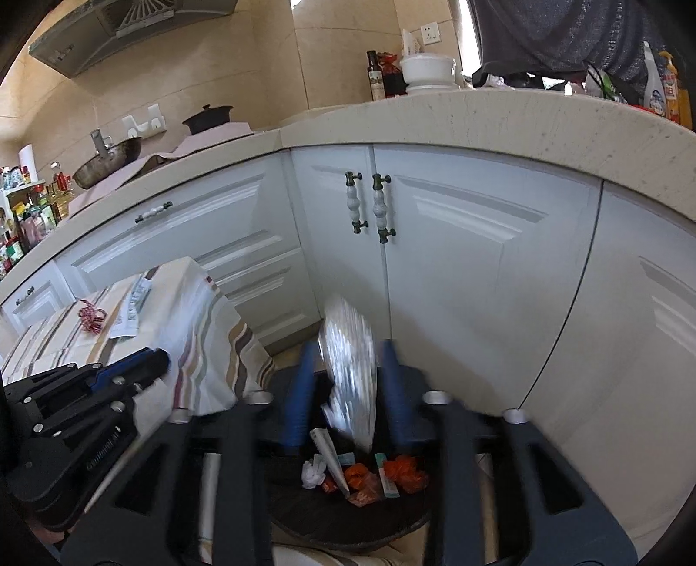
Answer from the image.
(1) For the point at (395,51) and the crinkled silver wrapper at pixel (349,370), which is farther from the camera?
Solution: the point at (395,51)
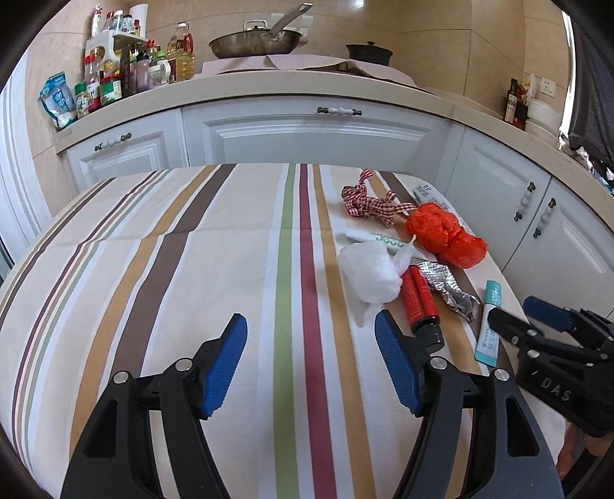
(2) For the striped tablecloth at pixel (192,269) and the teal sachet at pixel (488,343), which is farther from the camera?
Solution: the striped tablecloth
